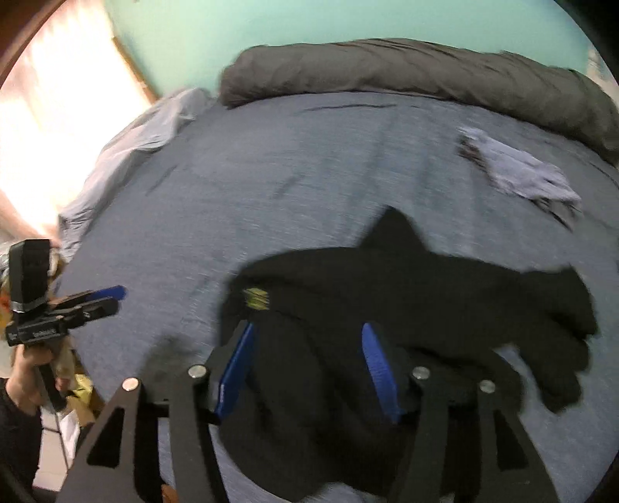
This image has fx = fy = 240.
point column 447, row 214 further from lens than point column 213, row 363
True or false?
true
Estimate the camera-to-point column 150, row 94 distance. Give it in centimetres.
From the viewpoint of this photo, point column 150, row 94 is 114.9 cm away.
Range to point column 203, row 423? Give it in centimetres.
From where the picture was taken, point column 203, row 423 is about 5.3 cm away.
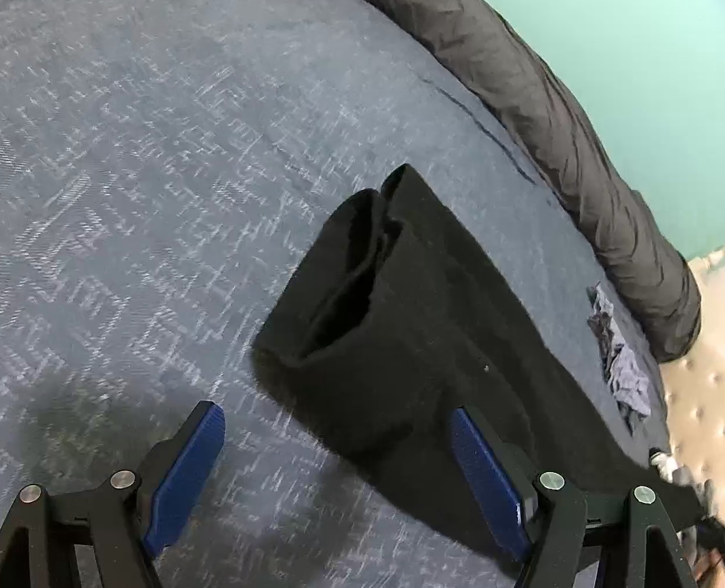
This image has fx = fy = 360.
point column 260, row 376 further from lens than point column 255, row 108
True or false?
false
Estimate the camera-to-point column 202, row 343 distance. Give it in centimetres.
From the viewpoint of this photo, point column 202, row 343 is 13.9 cm away.
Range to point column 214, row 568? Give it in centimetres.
From where the picture was taken, point column 214, row 568 is about 10.3 cm away.
